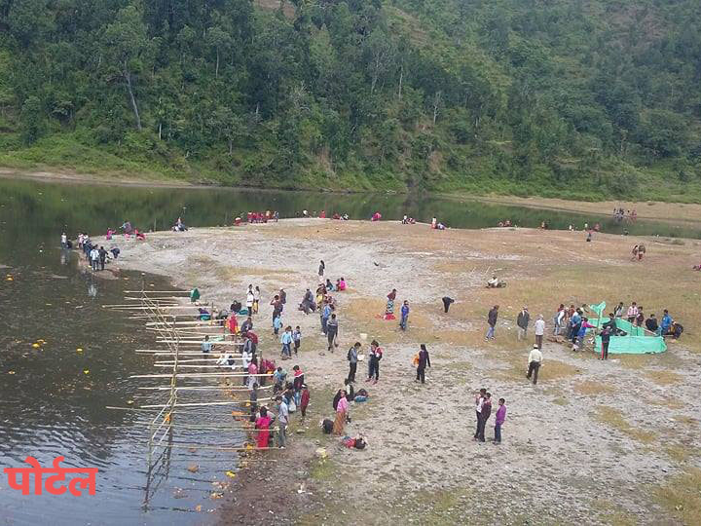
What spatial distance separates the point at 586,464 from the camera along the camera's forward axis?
76.1 ft

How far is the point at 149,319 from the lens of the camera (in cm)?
3732

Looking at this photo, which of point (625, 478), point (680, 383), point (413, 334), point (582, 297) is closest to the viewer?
point (625, 478)

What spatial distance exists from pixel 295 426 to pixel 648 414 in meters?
13.4

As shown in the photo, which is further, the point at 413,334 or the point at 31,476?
the point at 413,334

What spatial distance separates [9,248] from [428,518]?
43177 millimetres

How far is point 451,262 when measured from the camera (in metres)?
52.7

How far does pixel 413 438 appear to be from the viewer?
2429cm

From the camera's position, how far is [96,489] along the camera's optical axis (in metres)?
20.0

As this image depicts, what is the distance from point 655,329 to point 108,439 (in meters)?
28.0

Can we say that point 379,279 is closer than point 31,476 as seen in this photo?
No

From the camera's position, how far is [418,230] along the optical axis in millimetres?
71819

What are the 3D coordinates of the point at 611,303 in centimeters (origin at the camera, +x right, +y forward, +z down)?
(1551, 4343, 241)

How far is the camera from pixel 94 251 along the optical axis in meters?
47.9

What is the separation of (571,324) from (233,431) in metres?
19.4

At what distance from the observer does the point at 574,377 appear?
31.5 m

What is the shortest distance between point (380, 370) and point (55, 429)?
13.7 meters

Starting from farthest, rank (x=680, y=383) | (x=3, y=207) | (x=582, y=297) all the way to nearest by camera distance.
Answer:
(x=3, y=207)
(x=582, y=297)
(x=680, y=383)

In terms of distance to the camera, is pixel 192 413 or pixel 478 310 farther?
pixel 478 310

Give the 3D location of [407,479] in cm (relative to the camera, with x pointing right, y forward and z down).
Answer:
(169, 2148, 648)

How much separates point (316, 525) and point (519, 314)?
22.9 m

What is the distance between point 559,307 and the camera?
41.4 metres

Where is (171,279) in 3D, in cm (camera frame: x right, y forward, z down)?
(-1199, 4729, 108)
